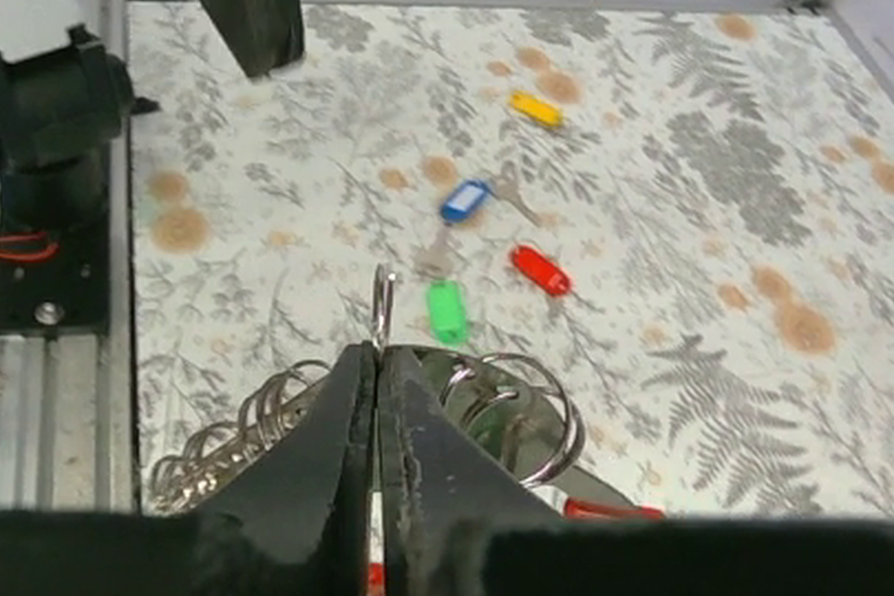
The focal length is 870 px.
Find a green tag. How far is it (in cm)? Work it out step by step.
Location: (444, 294)
Endpoints: (443, 280), (451, 344)
Size in pixels = sqrt((451 - 443)**2 + (344 - 280)**2) = 64 px
Physical size ~ 4.5 cm
Distance = focal length * physical size / size in pixels = 870 * 4.5 / 64 = 61.2 cm
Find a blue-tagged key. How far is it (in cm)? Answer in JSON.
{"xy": [473, 190], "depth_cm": 64.6}
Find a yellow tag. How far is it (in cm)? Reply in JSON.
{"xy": [546, 113], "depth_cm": 71.6}
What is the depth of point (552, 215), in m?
0.65
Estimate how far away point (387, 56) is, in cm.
73.5
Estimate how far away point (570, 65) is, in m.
0.77
